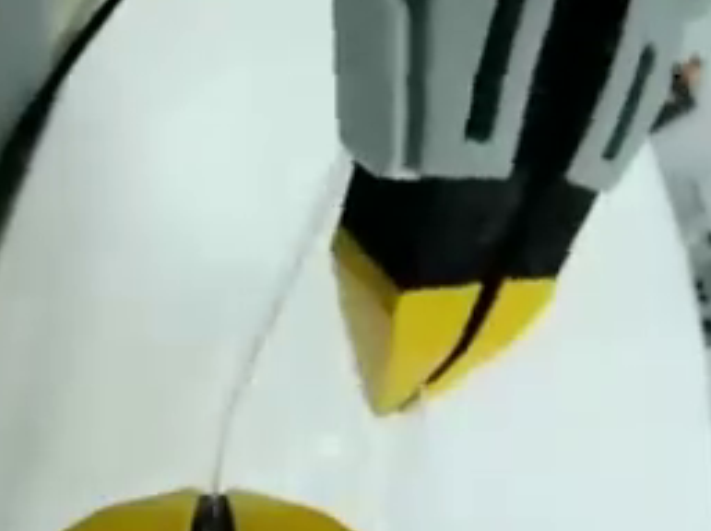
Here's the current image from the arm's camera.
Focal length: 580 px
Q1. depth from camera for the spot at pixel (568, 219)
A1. around 124 millimetres

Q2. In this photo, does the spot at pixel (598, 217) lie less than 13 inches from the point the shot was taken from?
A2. no

